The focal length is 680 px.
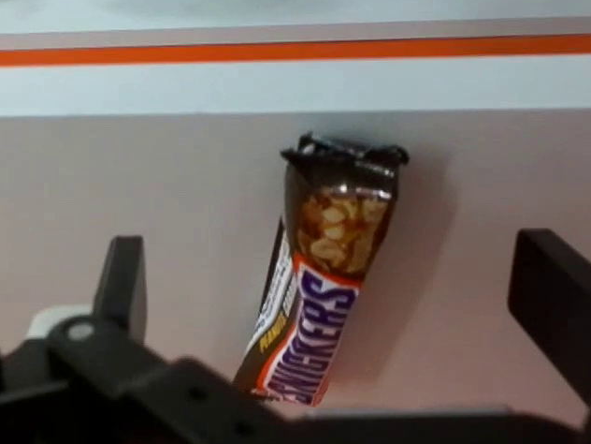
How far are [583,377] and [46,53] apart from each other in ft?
1.952

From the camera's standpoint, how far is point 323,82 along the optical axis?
202mm

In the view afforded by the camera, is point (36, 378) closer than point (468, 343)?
Yes

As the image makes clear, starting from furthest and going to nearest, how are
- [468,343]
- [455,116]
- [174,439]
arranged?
[468,343] > [455,116] > [174,439]

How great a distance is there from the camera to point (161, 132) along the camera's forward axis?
7.76 inches

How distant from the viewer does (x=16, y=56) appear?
620mm

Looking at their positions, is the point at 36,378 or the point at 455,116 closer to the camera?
the point at 36,378

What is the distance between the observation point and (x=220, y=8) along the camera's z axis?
2.138 feet

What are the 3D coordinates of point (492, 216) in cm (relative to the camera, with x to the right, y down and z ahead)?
(6.1, -0.2, 22.6)

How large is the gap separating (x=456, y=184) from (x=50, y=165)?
0.125m

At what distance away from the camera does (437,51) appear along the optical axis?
63.8 centimetres

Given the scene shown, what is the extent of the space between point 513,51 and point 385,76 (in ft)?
1.570

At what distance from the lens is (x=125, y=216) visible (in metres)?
0.221

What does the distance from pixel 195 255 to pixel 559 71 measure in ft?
0.414

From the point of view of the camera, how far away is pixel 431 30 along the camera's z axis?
0.643 m

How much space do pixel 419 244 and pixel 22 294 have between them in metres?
0.144

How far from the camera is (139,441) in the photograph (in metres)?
0.093

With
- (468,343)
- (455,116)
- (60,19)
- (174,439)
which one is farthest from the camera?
(60,19)

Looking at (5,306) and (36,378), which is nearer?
(36,378)

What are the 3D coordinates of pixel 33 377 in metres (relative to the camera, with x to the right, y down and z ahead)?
(-0.042, 0.025, 0.107)

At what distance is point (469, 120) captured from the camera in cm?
19.9

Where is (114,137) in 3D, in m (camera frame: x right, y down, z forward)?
(-0.054, -0.025, 0.198)

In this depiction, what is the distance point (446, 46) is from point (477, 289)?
437 millimetres
